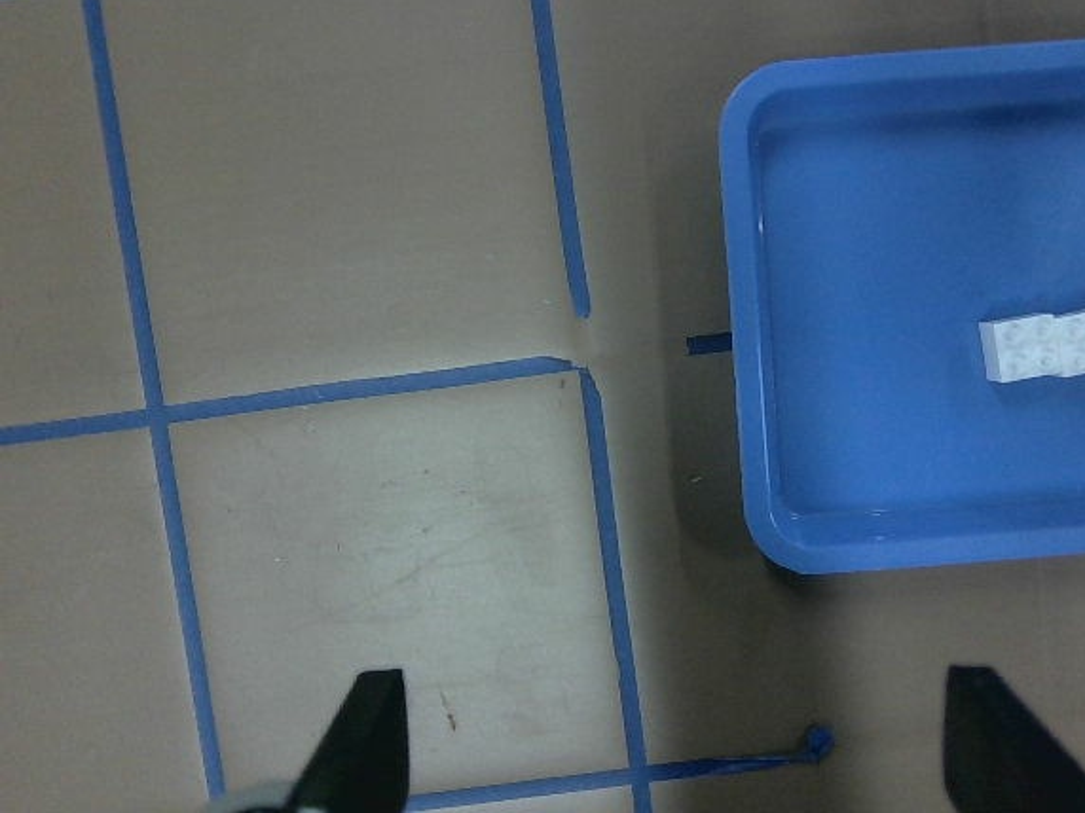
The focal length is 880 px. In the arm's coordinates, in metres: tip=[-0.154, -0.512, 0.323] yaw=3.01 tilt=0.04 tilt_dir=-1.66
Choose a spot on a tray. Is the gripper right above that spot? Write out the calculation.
Tray: at (920, 196)
Spot straight below the gripper: (636, 427)
Gap right in the image ≈ 0.156 m
Gap up in the image ≈ 0.127 m
Image right, in the arm's axes = (cos(yaw), sin(yaw)) = (cos(3.01), sin(3.01)) = (-0.991, 0.131)
Image up, in the arm's axes = (-sin(yaw), cos(yaw)) = (-0.131, -0.991)
Move = gap right × image right + gap up × image up = 0.156 × (-0.991, 0.131) + 0.127 × (-0.131, -0.991) = (-0.171, -0.105) m
Goal = tip + move = (-0.154, -0.512) + (-0.171, -0.105) = (-0.325, -0.617) m
Length of the move = √((-0.171)² + (-0.105)²) = 0.201 m
Lined up (within 0.02 m)? 0.201 ≥ 0.02, so no
